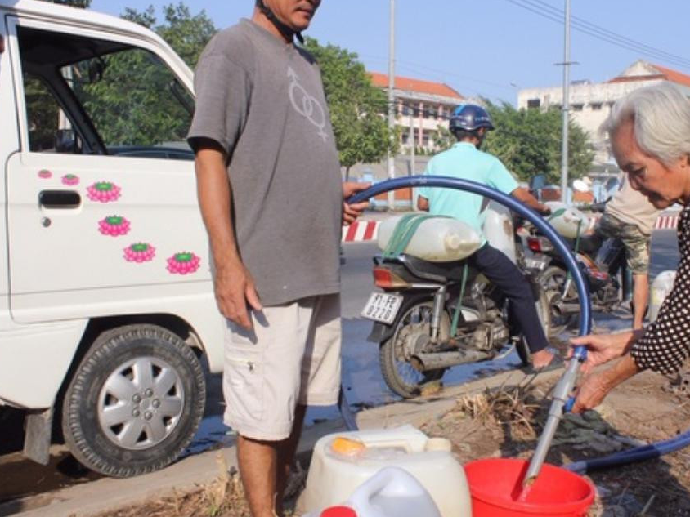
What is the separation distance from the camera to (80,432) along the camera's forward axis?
155 inches

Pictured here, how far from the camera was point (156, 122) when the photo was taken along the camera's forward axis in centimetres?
480

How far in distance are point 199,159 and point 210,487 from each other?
1.53 metres

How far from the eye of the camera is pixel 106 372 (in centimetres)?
402

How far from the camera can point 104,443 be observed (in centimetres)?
400

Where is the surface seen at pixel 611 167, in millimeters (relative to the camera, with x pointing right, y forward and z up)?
(18060, 57033, 6150)

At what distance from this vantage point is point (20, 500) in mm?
3977

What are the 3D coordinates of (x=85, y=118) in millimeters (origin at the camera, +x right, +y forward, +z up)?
(-1458, 4945, 792)

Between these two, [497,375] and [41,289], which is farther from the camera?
[497,375]

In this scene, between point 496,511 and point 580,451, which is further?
point 580,451

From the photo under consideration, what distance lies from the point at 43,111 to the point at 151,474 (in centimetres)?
187

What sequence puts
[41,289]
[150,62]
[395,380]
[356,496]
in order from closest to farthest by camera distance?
[356,496], [41,289], [150,62], [395,380]

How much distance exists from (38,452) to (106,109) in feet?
6.54

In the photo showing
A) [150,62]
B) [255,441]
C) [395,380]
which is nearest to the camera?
[255,441]

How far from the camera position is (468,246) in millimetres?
5706

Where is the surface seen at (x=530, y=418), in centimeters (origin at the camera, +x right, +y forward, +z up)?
(100, 455, -86)

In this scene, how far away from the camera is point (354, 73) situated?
43628 millimetres

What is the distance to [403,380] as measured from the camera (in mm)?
5862

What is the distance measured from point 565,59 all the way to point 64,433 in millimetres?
33077

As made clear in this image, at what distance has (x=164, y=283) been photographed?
4.20 meters

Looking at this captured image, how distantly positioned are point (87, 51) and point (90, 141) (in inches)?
22.1

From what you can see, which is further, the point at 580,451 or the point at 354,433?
the point at 580,451

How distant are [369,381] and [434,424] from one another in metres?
1.77
